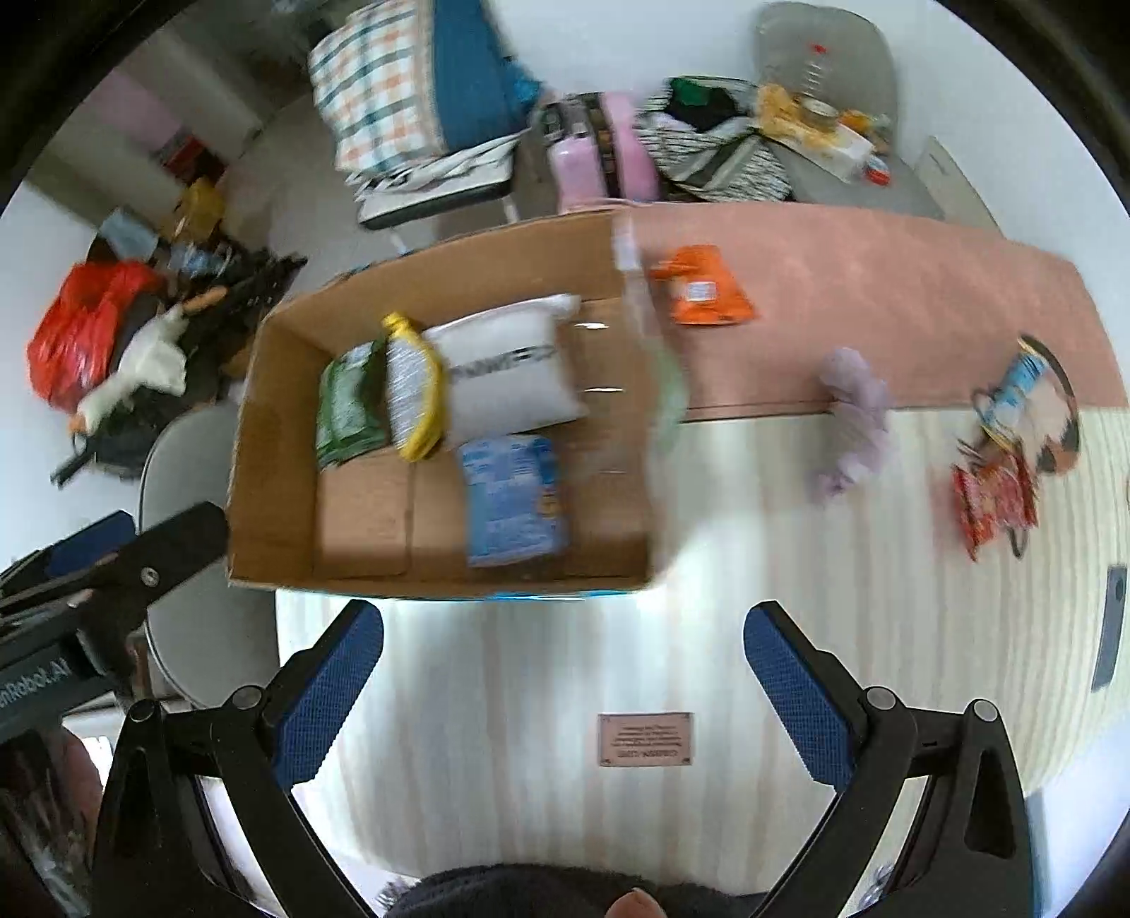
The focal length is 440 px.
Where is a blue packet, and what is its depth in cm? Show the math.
Pixel: (515, 521)
Edge pixels: (503, 437), (518, 561)
Apparent size = √((518 - 503)² + (561 - 437)²) = 125 px
Actual size ≈ 9.1 cm
Depth = focal length × actual size / apparent size = 440 × 9.1 / 125 = 32.0 cm
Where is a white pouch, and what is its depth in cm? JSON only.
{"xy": [508, 377], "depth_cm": 30.3}
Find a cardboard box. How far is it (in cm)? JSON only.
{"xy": [378, 524], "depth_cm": 36.7}
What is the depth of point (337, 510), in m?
0.380
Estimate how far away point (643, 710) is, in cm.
29.8
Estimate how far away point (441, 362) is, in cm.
35.2
